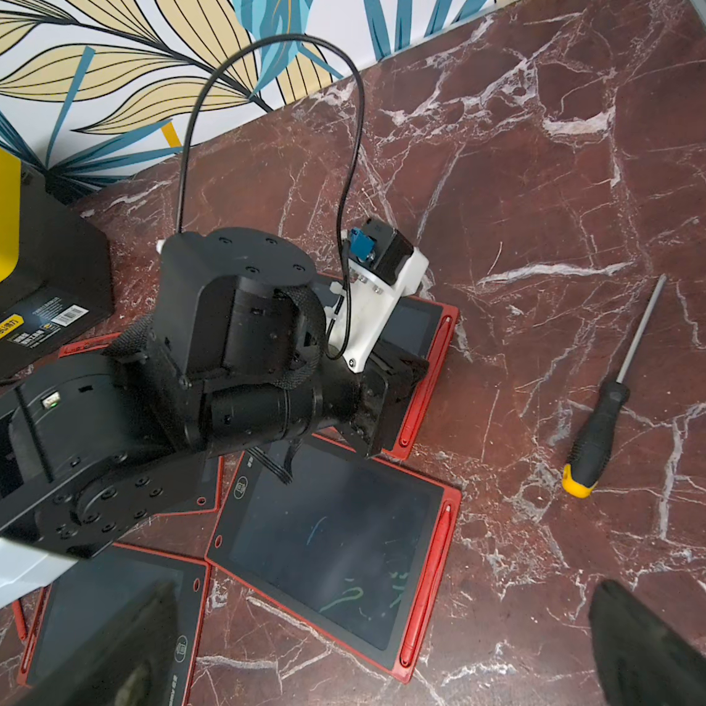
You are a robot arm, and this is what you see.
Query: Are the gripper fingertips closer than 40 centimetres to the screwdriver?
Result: Yes.
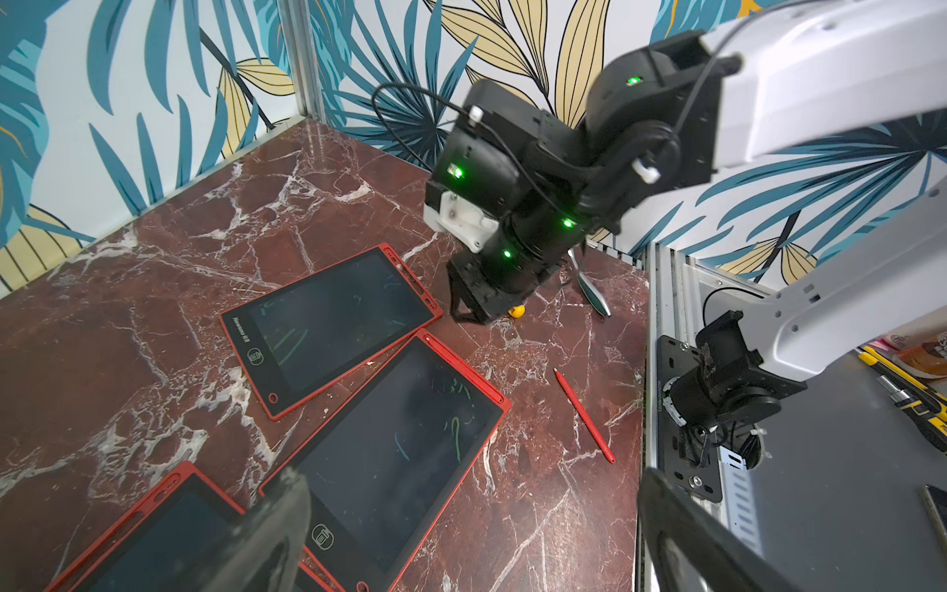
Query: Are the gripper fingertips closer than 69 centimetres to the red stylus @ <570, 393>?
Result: Yes.
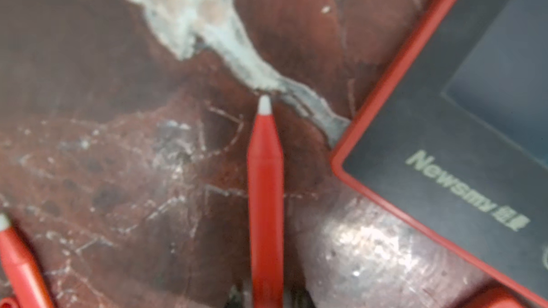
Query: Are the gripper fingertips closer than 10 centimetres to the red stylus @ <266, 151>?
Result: Yes.
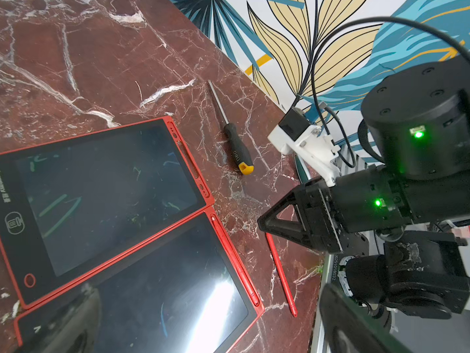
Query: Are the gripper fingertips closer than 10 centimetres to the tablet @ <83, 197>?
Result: No.
